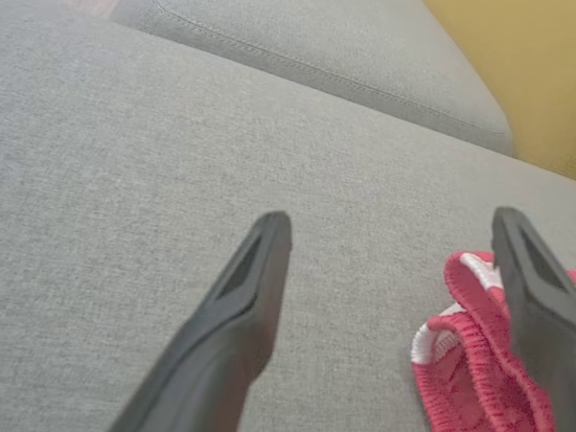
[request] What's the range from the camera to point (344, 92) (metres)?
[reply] approx. 0.629 m
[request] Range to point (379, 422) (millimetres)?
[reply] approx. 217 mm
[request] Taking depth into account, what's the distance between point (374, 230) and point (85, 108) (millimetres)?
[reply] approx. 178 mm
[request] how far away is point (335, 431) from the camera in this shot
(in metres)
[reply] approx. 0.208 m
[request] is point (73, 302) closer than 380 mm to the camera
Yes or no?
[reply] yes
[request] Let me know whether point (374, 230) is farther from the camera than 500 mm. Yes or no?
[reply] no
